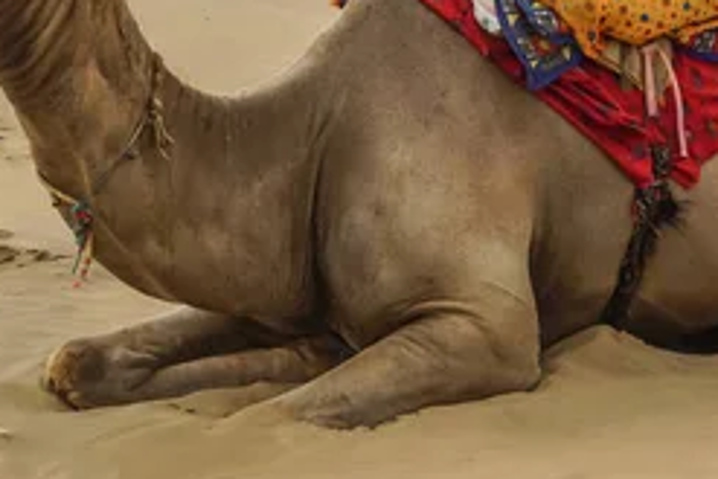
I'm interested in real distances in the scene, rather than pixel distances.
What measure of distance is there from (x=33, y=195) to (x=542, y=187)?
256 inches

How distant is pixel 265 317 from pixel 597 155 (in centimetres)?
113

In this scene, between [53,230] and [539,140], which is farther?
[53,230]

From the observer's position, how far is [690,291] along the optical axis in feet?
19.0

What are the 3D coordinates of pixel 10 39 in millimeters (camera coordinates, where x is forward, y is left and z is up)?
(4659, 897, 515)

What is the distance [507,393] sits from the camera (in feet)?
17.4

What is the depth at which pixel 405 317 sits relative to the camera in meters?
5.25

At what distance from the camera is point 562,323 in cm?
575

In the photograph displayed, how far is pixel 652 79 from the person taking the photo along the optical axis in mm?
5651

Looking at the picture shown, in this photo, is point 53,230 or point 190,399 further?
point 53,230

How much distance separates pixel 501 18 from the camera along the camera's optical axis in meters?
5.36

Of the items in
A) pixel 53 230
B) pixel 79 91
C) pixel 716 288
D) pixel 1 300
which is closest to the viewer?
pixel 79 91

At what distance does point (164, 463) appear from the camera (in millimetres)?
4847

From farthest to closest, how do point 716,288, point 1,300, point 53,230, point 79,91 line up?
point 53,230 > point 1,300 > point 716,288 > point 79,91

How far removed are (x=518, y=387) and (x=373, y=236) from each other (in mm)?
614

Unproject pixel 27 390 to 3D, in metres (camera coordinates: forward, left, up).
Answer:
(5.79, 1.04, -0.47)

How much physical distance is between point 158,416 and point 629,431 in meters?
1.33

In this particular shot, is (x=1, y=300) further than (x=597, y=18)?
Yes

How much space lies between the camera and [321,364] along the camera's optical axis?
5.66 meters

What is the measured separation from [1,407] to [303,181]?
3.86ft

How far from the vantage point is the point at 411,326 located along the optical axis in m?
5.19

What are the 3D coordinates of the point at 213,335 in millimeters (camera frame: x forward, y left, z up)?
(5799, 460, -302)

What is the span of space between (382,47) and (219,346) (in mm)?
1109
